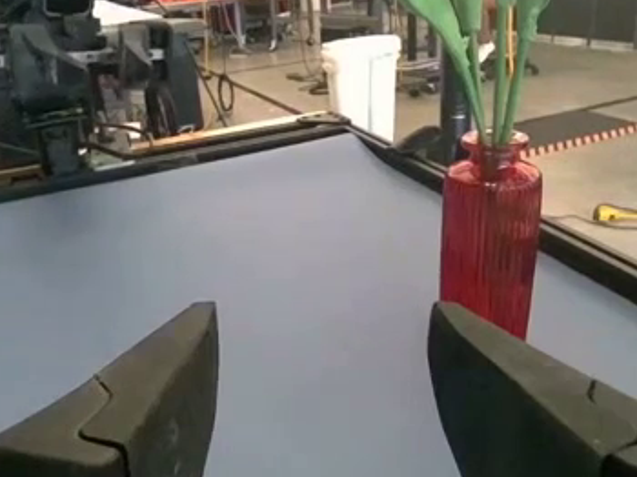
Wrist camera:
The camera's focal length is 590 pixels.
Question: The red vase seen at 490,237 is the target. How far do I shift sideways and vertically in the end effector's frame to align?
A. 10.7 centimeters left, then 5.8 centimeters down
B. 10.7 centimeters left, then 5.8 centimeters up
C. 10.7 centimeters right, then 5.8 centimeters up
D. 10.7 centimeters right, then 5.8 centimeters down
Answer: D. 10.7 centimeters right, then 5.8 centimeters down

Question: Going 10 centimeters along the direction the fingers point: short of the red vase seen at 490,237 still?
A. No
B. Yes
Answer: B. Yes

